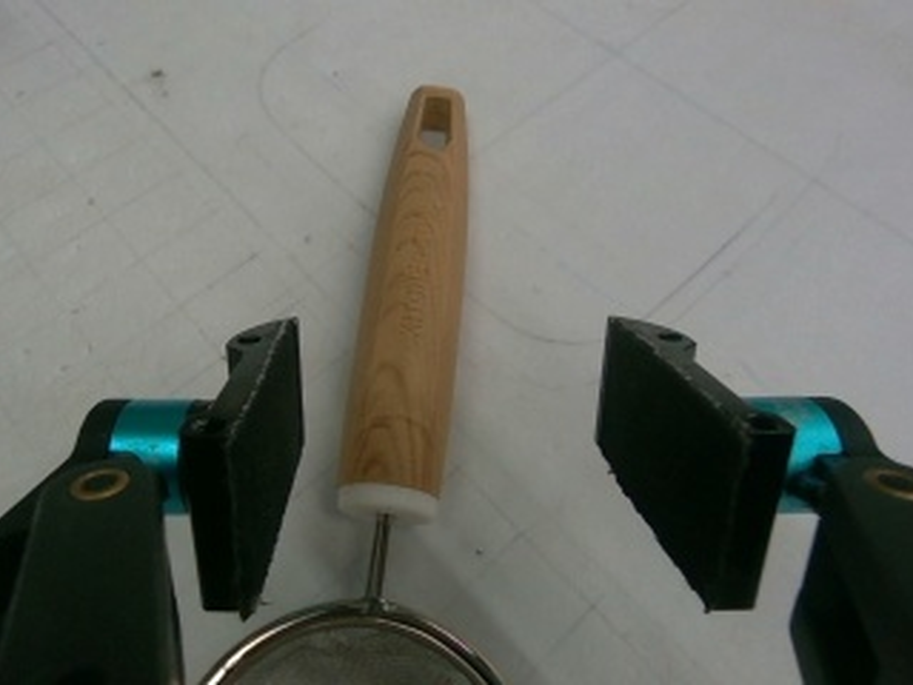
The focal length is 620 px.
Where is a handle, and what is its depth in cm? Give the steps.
Pixel: (403, 383)
Opposite edges: (367, 296), (460, 308)
Span in pixels = √((460 - 367)² + (308 - 296)²) = 94 px
Actual span ≈ 2.1 cm
Depth = focal length × actual span / span in pixels = 620 × 2.1 / 94 = 13.9 cm
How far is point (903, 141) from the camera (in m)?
0.176
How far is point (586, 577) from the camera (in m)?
0.126
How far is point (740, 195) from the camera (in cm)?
16.9
